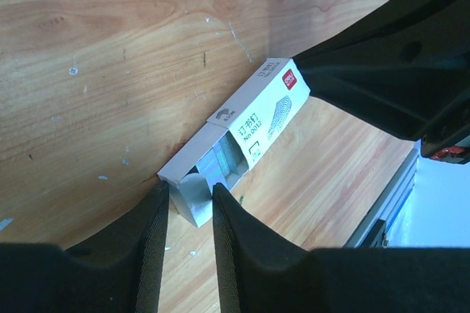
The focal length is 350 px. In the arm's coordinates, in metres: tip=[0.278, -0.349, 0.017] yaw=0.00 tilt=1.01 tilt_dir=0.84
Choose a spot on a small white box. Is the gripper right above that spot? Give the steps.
Small white box: at (220, 154)
Where the gripper would land: (188, 187)
Error right in the picture ≈ 0.017 m
Error up in the picture ≈ 0.013 m
Picture right, in the arm's axes = (cos(yaw), sin(yaw)) = (cos(0.00), sin(0.00)) = (1.000, 0.000)
Picture up, in the arm's axes = (-sin(yaw), cos(yaw)) = (0.000, 1.000)
Move = error right × picture right + error up × picture up = 0.017 × (1.000, 0.000) + 0.013 × (0.000, 1.000) = (0.017, 0.013) m
Target = tip + move = (0.278, -0.349) + (0.017, 0.013) = (0.295, -0.336) m
Distance to move = √(0.017² + 0.013²) = 0.021 m
Lined up (within 0.02 m)? 0.021 ≥ 0.02, so no
